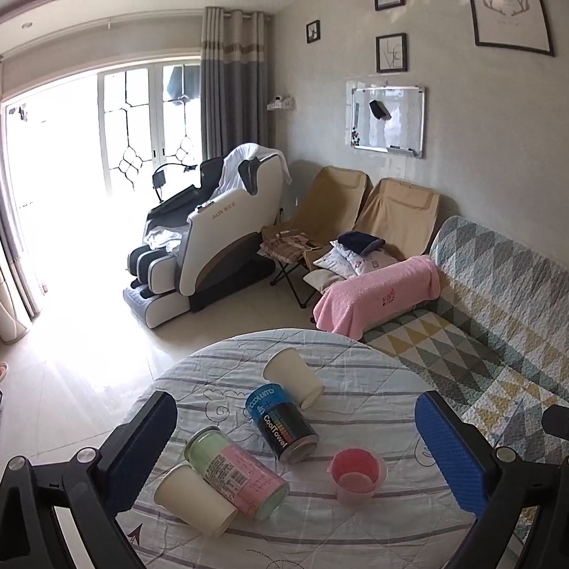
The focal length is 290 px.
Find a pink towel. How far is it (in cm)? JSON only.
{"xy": [375, 293], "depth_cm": 109.7}
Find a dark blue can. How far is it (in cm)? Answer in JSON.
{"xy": [282, 428], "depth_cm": 36.9}
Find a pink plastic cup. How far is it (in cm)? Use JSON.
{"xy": [357, 474], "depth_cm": 35.6}
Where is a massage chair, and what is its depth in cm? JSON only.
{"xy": [216, 235], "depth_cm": 176.5}
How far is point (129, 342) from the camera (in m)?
1.68
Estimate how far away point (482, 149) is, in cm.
103.9
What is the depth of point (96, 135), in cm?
185.9
